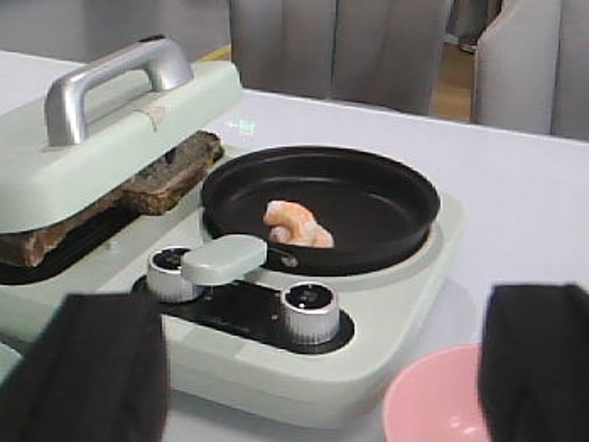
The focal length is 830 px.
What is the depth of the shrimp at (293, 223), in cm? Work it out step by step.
Real span ~ 4.0 cm
Edges: (263, 218), (323, 228)
Span in the image = sqrt((323 - 263)**2 + (228 - 218)**2) = 61 px
Distance = focal length * real span / span in the image = 830 * 4.0 / 61 = 54.4 cm
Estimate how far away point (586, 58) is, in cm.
131.2
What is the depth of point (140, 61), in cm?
56.4
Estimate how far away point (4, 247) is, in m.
0.488
